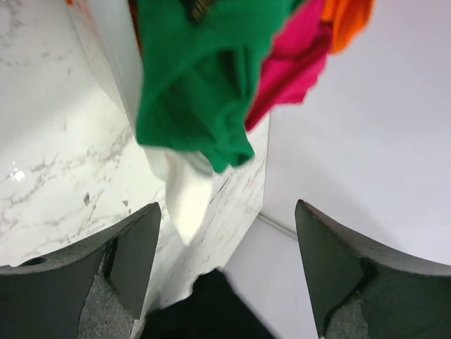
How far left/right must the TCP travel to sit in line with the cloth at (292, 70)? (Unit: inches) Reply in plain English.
2.2 in right, approximately.
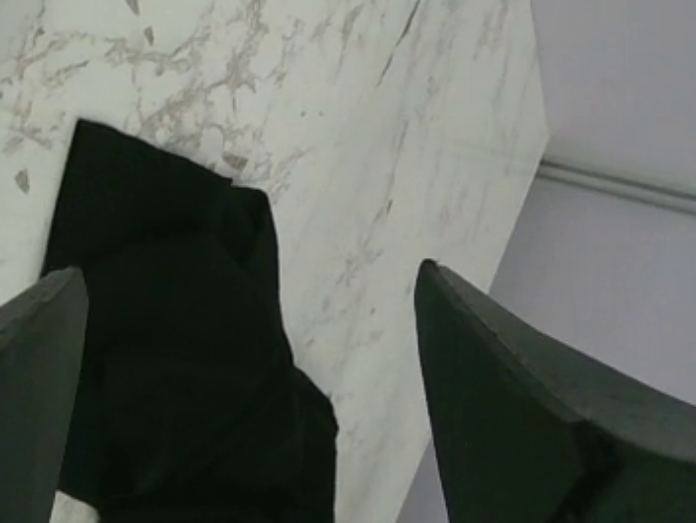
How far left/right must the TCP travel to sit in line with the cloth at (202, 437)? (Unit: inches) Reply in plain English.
1.1 in left, approximately.
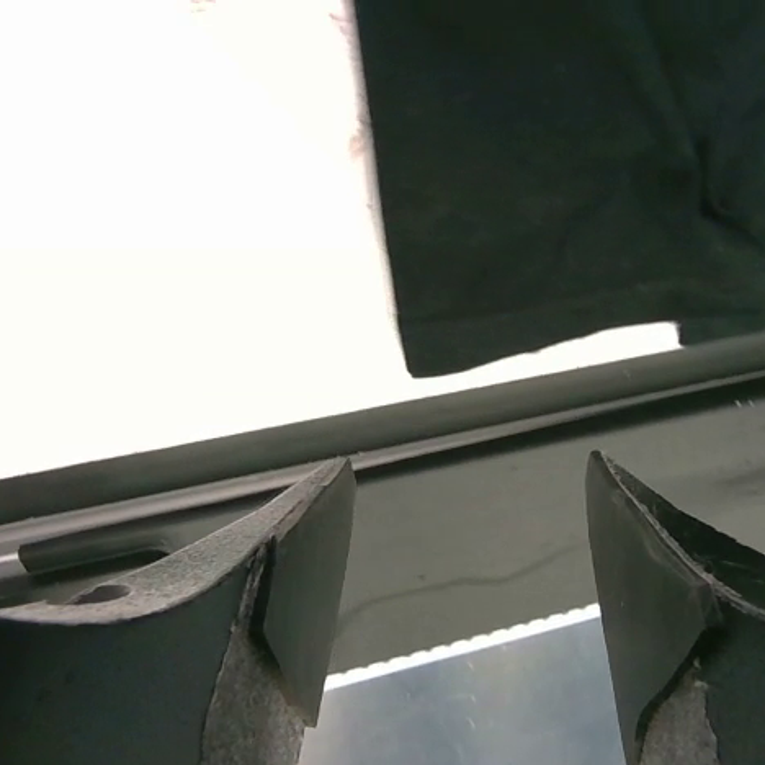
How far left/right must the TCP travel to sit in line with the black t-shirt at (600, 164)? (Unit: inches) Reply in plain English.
1.8 in right, approximately.
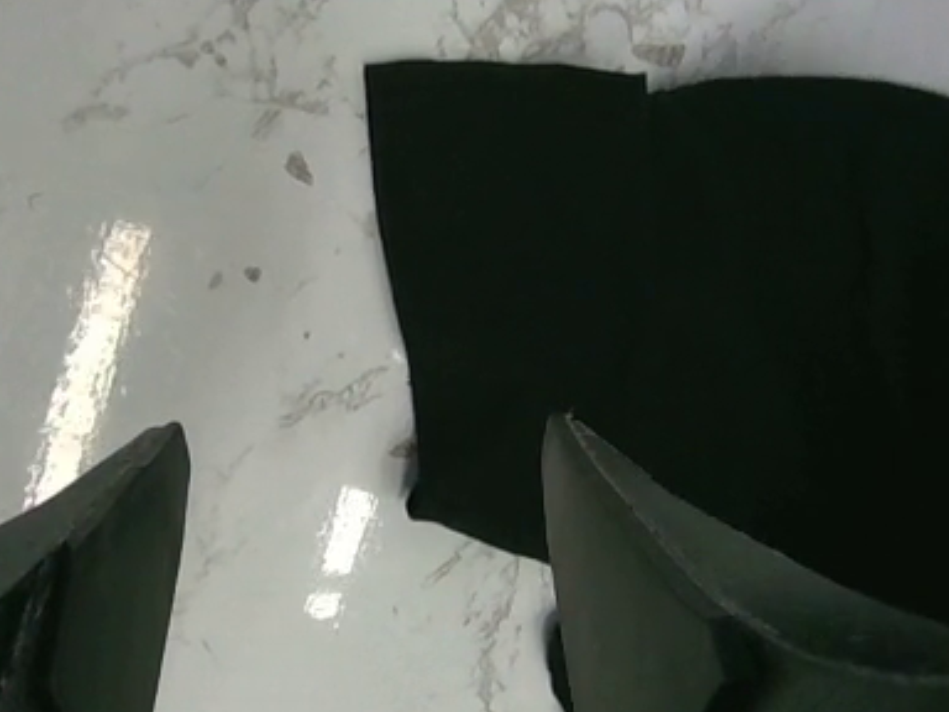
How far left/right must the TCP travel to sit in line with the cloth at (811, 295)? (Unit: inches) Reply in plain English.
7.0 in right, approximately.
